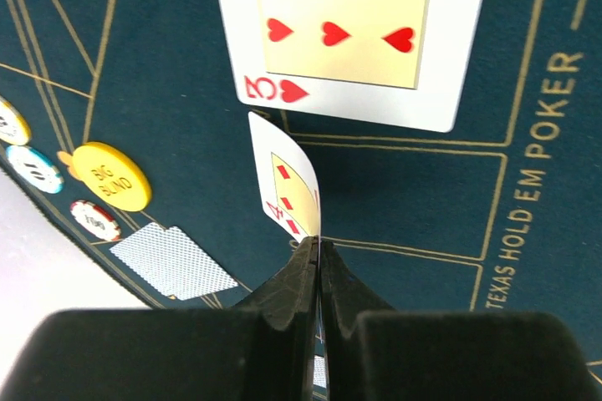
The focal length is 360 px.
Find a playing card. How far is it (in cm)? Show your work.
Position in the image: (360, 58)
Endpoints: (232, 65), (466, 65)
Span in the image = 466 - 232 = 234 px
Real span ≈ 8.9 cm
Depth = focal length * real span / span in the image = 360 * 8.9 / 234 = 13.7 cm
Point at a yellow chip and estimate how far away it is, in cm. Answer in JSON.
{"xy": [109, 173], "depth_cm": 21.6}
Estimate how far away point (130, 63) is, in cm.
16.2
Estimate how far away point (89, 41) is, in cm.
16.2
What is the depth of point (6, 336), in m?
0.325
